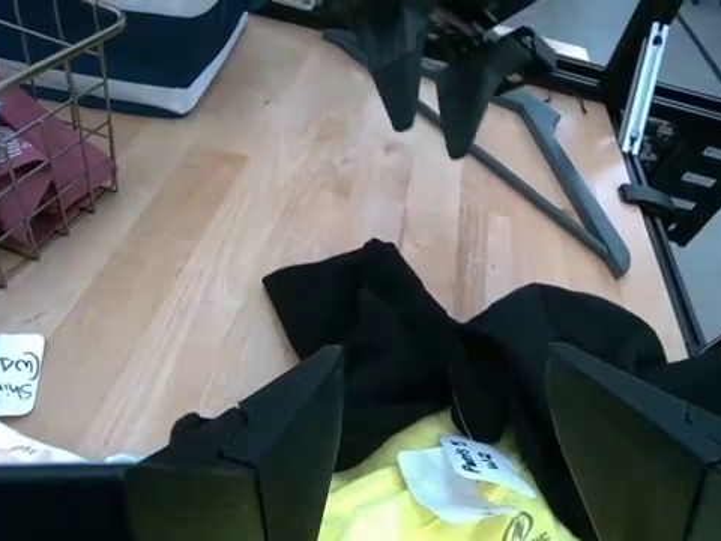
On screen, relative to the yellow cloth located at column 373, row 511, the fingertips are higher.
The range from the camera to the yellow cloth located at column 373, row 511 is 17.9 centimeters.
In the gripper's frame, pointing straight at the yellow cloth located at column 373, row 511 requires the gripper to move down.
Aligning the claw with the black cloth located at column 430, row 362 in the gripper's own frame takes 0.6 centimeters to the right and 6.8 centimeters down.
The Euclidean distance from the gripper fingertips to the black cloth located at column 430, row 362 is 13.4 centimeters.
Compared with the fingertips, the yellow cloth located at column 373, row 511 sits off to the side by 1.9 centimeters to the left.
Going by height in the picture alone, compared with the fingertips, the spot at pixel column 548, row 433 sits lower.
